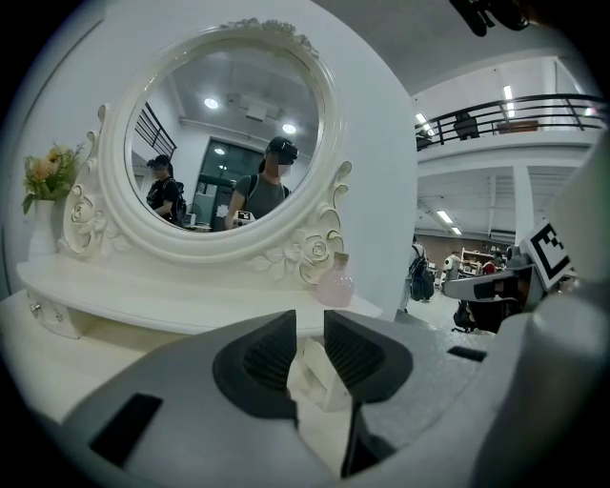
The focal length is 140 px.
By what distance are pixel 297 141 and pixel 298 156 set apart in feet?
0.156

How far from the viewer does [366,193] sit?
1.370ft

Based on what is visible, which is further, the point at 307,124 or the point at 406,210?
the point at 406,210

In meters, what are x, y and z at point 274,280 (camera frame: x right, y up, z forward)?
(-0.064, -0.079, 0.285)

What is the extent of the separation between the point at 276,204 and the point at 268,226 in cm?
4.6

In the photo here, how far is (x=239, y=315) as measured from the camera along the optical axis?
0.180m

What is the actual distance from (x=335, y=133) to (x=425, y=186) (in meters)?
3.349

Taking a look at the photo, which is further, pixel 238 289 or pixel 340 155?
pixel 340 155

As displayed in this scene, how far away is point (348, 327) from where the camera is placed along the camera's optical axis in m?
0.071

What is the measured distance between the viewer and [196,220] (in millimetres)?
222

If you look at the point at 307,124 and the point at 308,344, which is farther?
the point at 307,124

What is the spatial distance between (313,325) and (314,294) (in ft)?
0.367

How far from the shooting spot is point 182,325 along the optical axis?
4.84 inches

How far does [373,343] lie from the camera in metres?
0.052

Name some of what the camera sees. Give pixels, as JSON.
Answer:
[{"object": "drawer", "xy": [319, 376]}]

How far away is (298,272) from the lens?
30.0cm

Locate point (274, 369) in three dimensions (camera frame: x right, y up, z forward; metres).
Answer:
(-0.020, -0.080, 0.071)

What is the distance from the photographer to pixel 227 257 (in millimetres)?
230
